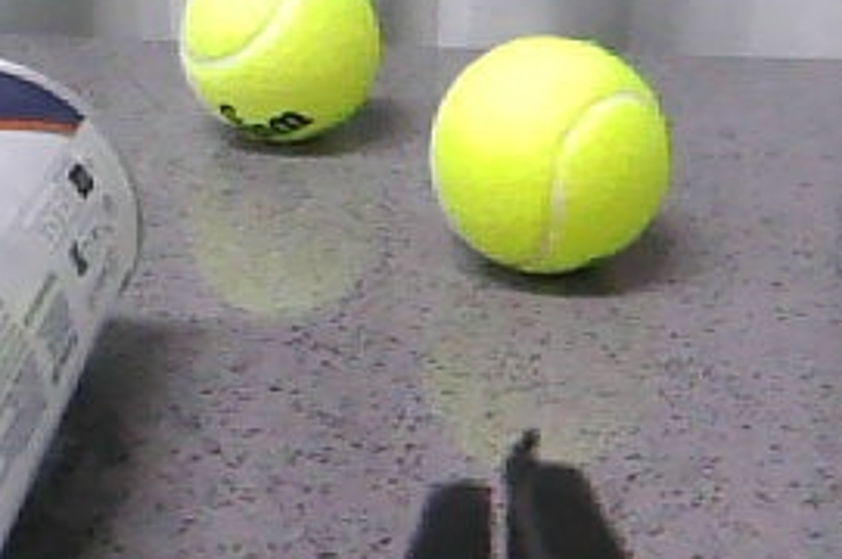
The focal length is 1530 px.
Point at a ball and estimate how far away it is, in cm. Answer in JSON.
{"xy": [548, 141], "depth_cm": 40.2}
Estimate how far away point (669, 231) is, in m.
0.469
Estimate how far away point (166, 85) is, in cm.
58.6
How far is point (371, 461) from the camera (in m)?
0.334
